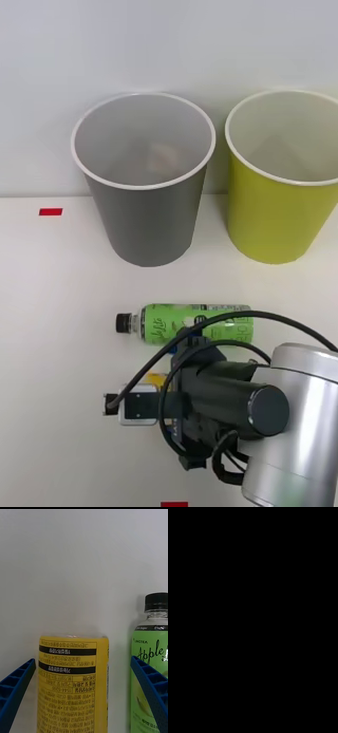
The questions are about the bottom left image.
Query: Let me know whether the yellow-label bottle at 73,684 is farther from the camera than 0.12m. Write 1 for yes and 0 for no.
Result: 0
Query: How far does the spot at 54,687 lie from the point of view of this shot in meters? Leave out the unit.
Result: 0.098
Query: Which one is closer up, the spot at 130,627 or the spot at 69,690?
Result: spot at 69,690
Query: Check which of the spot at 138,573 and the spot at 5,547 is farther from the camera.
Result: spot at 138,573
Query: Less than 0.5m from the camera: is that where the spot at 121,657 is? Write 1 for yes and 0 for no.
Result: 1
